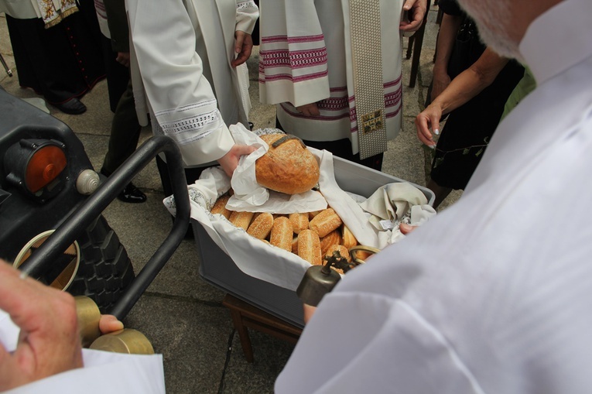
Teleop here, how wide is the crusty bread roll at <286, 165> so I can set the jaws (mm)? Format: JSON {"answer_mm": 187}
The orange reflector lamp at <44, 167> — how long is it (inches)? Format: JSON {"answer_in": 4.2}
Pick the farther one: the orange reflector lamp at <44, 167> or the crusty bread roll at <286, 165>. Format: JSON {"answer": "crusty bread roll"}
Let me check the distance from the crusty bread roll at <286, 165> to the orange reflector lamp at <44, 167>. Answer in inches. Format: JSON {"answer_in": 22.2}
